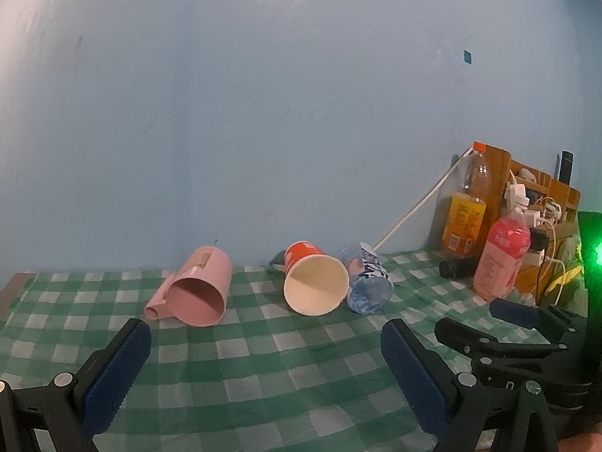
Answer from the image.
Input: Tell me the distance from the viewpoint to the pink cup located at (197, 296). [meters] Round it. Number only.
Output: 0.36
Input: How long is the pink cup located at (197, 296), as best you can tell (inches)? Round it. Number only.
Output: 4
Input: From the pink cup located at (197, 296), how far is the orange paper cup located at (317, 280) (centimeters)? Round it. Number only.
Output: 16
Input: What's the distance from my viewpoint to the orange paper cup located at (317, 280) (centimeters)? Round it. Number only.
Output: 37
